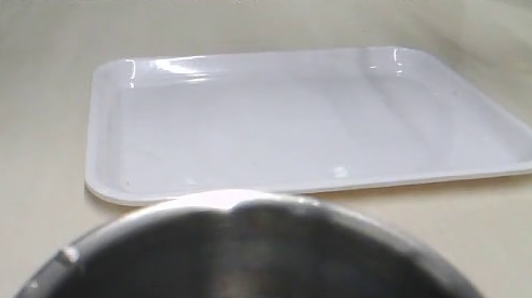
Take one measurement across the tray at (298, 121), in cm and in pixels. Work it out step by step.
Real size ≈ 26.5 cm
Edge pixels: (89, 134), (502, 109)
Size in the image = sqrt((502 - 89)^2 + (134 - 109)^2) = 414 px
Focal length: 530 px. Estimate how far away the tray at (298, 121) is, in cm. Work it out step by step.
Depth = focal length * real size / size in the image = 530 * 26.5 / 414 = 33.9 cm
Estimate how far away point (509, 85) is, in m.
0.41
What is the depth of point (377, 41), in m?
0.49
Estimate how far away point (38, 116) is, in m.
0.35
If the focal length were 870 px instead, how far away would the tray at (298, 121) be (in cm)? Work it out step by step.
Depth = focal length * real size / size in the image = 870 * 26.5 / 414 = 55.7 cm
